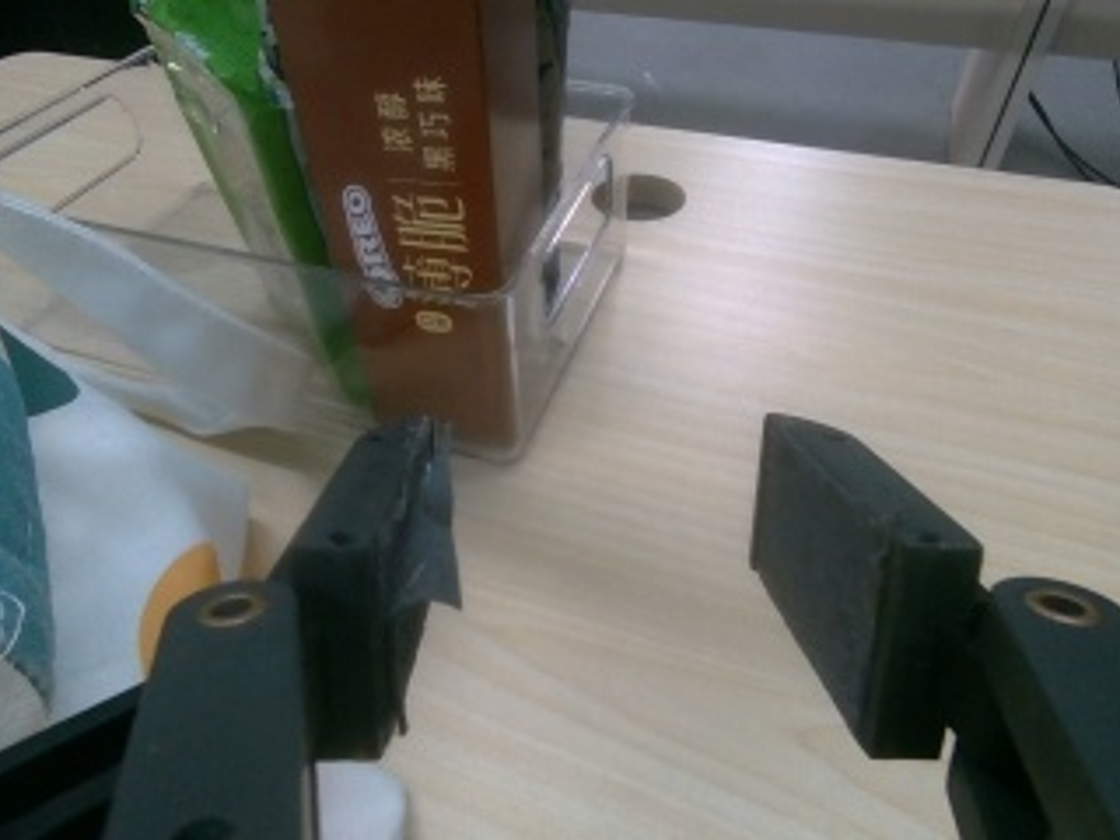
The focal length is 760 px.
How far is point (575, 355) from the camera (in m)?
0.320
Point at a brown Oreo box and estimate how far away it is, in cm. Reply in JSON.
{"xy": [411, 75], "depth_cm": 18.4}
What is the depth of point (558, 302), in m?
0.283
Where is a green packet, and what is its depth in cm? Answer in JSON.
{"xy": [204, 33], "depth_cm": 20.7}
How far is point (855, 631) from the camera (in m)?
0.075
